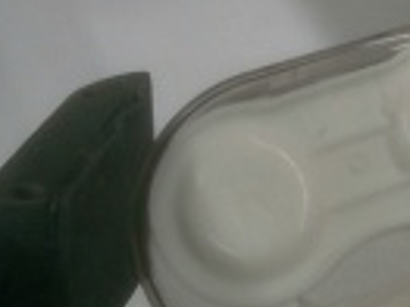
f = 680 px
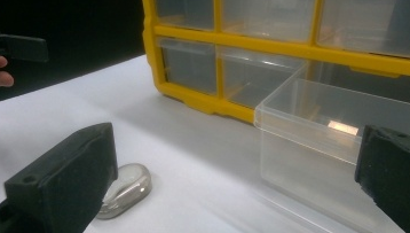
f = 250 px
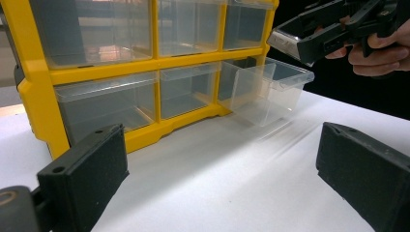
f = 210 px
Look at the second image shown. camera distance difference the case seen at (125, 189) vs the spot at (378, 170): 6.5 in
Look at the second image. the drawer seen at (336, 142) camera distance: 5.9 in
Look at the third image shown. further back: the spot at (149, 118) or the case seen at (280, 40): The spot at (149, 118)
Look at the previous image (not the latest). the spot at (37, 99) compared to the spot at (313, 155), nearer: The spot at (313, 155)
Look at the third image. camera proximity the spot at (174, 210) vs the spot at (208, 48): The spot at (174, 210)
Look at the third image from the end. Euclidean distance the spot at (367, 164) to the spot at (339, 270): 0.5 in
